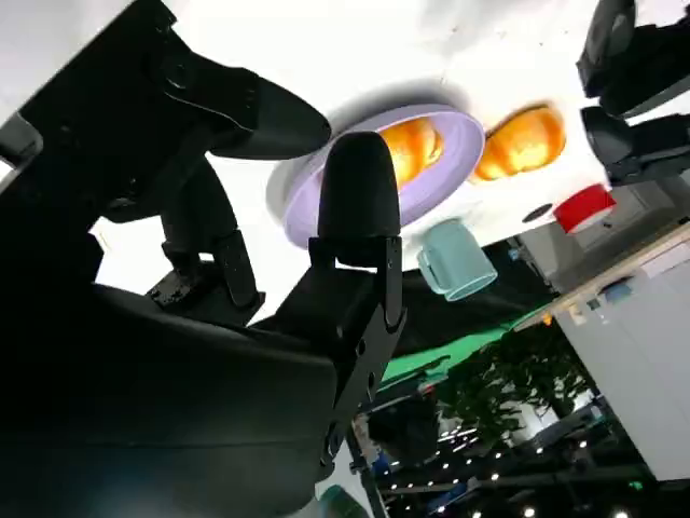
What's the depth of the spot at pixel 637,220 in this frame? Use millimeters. Depth: 1846 millimeters.
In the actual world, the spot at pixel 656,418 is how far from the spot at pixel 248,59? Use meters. Estimated: 2.733 meters.
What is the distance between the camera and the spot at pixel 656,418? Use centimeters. About 218.3 centimeters.
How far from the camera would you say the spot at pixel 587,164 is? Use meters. Depth: 0.612 meters.
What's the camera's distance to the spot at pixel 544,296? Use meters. The spot at pixel 544,296 sits about 1.244 meters away.
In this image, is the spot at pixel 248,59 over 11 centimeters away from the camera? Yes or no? yes
